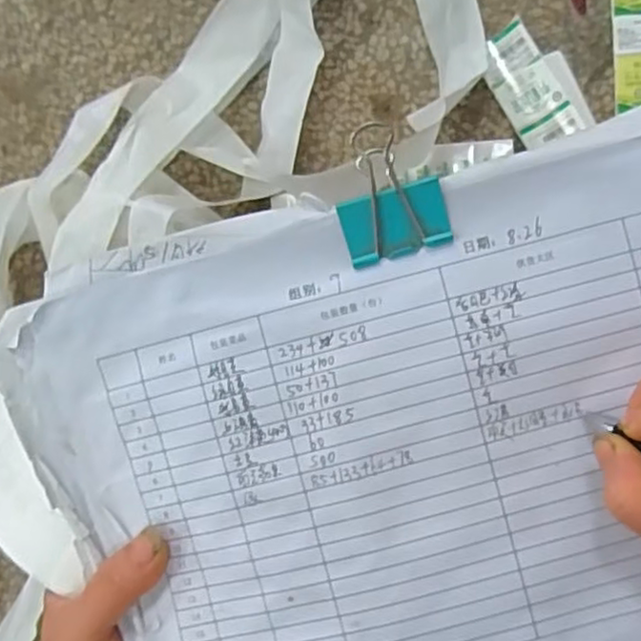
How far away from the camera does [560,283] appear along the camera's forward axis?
0.257 metres

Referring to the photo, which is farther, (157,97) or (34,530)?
(157,97)

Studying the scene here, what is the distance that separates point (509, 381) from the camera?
0.851 ft

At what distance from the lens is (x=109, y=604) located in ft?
0.920

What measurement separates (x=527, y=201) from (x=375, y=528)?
0.143m

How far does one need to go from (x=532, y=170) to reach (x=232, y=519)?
184mm

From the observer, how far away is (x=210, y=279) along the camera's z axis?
0.914ft

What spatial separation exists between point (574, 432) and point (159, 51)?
698 millimetres

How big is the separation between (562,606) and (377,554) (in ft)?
0.252

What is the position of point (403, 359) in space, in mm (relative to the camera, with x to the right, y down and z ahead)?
(33, 16, 265)

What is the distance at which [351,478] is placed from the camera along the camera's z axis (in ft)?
0.870

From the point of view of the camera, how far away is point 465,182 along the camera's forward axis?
0.855ft

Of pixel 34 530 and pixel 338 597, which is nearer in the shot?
pixel 338 597

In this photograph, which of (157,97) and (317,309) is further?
(157,97)

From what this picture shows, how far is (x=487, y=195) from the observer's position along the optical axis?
0.856 feet

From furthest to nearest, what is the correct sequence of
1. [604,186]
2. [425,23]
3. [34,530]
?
[425,23], [34,530], [604,186]

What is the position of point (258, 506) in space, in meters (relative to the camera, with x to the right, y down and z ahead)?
(-0.024, 0.076, 0.274)

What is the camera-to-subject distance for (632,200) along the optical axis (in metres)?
0.252

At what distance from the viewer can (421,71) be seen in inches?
28.35

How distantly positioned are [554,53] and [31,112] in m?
0.589

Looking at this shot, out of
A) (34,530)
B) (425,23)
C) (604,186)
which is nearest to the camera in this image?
(604,186)

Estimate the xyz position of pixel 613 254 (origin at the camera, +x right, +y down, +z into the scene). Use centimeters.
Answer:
(11.6, -2.6, 25.4)

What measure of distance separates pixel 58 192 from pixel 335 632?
2.025 ft
